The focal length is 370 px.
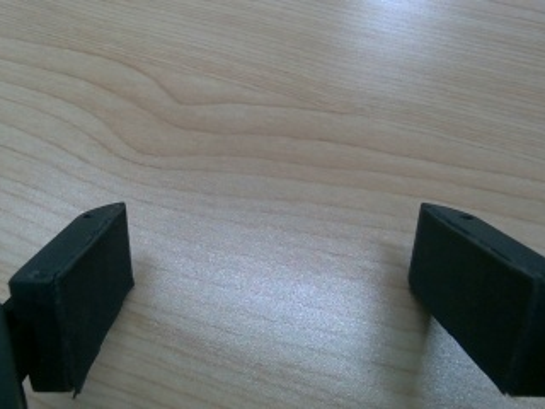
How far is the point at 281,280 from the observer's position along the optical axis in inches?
4.11

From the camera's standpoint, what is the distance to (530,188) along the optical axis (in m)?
0.127

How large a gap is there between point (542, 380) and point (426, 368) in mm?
34

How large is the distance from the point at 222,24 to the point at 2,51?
90 millimetres

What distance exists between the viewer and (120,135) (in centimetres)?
12.3

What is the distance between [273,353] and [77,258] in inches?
2.18

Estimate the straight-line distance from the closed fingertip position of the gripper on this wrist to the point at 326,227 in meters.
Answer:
0.018

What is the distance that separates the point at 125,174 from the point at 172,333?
2.09 inches

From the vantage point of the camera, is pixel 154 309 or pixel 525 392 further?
pixel 154 309

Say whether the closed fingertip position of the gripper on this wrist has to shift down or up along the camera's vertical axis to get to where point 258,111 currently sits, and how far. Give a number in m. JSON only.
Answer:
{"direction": "up", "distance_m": 0.040}

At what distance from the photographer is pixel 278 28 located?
156 mm

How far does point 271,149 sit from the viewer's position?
0.126m

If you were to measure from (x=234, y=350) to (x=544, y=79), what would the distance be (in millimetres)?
154

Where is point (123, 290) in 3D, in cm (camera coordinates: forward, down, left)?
(8.7, 2.1, 3.6)

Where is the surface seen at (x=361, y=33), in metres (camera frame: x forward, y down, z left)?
(0.158, -0.071, -0.037)

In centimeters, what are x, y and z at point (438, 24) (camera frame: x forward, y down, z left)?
(16.4, -7.7, -7.0)

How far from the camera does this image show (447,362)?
98 millimetres

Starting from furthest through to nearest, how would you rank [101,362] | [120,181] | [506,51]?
[506,51], [120,181], [101,362]

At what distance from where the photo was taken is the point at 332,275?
0.106 metres

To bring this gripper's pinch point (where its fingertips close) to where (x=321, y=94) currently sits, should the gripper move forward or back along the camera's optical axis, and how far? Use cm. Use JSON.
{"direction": "forward", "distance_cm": 2.7}

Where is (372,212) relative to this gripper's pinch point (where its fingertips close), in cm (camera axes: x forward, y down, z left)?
(0.4, -0.4, -3.2)

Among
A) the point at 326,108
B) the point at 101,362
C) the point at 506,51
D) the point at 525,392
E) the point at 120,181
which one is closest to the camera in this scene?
the point at 525,392

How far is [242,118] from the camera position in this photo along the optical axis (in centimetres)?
13.1

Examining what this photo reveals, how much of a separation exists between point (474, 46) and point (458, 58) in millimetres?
11

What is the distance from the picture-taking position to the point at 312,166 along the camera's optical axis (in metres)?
0.124

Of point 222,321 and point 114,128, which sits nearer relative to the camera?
point 222,321

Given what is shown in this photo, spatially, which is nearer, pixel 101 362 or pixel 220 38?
pixel 101 362
